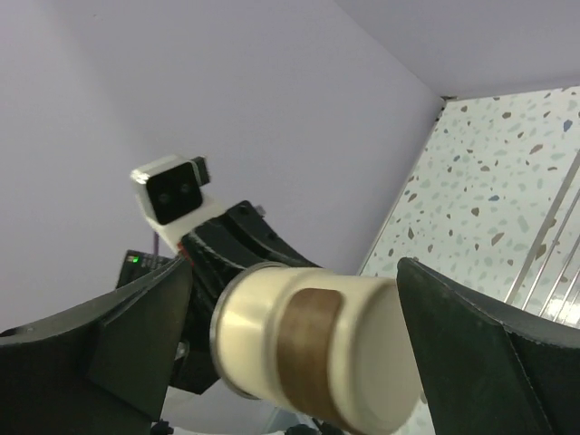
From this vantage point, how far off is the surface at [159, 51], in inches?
25.1
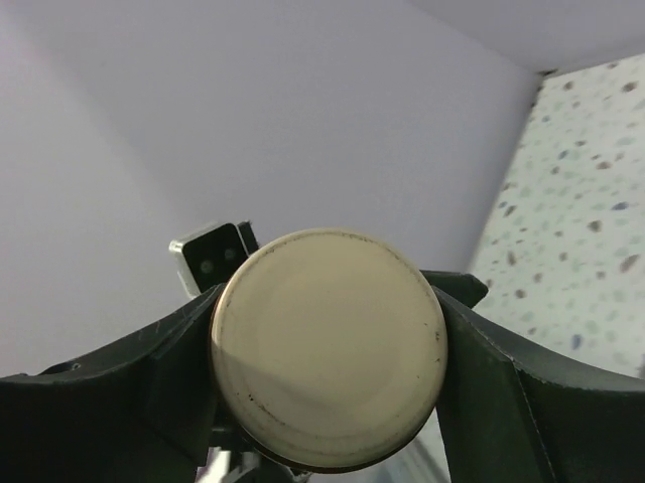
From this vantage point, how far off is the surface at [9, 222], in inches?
23.7
